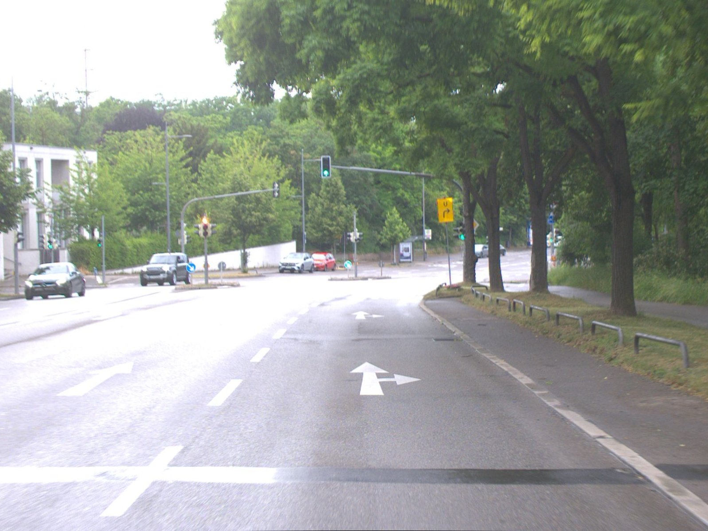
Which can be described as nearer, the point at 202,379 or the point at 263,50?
the point at 202,379

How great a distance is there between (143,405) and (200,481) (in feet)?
18.6

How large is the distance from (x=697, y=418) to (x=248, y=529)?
6.40 meters

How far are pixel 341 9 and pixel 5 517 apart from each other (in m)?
13.3

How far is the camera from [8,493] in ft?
33.1

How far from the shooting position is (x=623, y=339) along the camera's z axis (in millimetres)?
23164

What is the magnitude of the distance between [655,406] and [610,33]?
4.56 metres

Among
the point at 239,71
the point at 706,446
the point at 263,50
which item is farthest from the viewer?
the point at 239,71

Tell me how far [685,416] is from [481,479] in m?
4.12

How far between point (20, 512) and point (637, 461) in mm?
4685

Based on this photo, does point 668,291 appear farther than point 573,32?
Yes

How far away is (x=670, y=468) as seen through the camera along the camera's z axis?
1109 cm

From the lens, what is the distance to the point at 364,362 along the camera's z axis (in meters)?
22.5

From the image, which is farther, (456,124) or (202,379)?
(456,124)

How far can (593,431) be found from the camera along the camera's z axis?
13439 millimetres

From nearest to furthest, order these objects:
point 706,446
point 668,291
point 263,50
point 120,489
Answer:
1. point 120,489
2. point 706,446
3. point 263,50
4. point 668,291

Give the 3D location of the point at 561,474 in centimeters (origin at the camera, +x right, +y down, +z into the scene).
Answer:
(150, 150, 1095)

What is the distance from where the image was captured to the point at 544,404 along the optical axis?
15.9m

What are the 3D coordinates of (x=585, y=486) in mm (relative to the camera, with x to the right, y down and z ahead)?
(1595, 1513, 10436)

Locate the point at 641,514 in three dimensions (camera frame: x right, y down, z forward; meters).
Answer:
(1.75, 1.50, 9.20)

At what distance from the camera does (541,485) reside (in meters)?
10.6

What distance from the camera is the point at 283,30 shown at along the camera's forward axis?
73.6 ft

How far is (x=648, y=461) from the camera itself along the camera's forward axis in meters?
11.5
